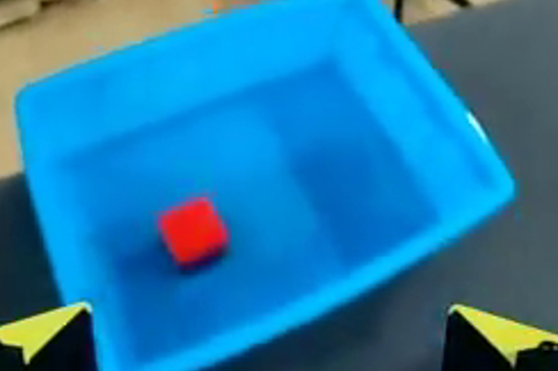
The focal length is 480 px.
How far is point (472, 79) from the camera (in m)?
0.37
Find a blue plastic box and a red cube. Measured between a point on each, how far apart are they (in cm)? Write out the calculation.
Blue plastic box: pixel (298, 111), depth ≈ 33.0 cm
Red cube: pixel (195, 237), depth ≈ 24.9 cm
Difference across the image ≈ 9.1 cm
Depth difference = 33.0 - 24.9 = 8.1 cm
Total distance = √(difference across the image² + depth difference²) = √(9.1² + 8.1²) = 12.2 cm
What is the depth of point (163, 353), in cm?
24.3
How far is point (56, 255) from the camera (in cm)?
19.8
